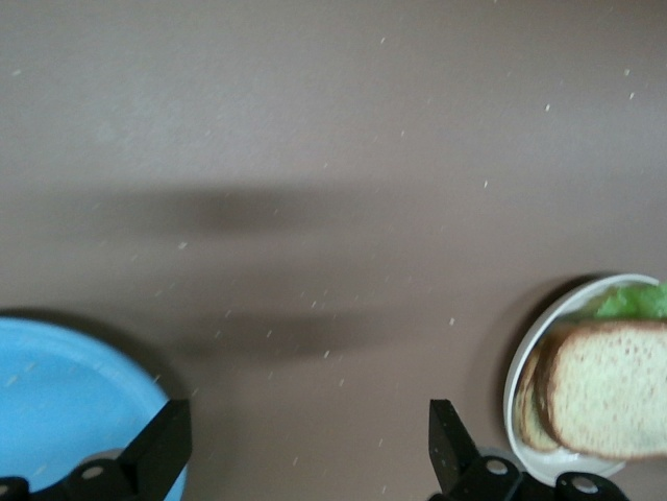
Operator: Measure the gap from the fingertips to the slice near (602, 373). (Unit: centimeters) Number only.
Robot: 27.9
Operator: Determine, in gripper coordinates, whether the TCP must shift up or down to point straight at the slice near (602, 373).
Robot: down
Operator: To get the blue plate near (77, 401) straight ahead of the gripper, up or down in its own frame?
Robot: down
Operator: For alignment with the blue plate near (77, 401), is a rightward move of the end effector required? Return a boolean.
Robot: False
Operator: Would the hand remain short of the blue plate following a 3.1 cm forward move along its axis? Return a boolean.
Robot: True
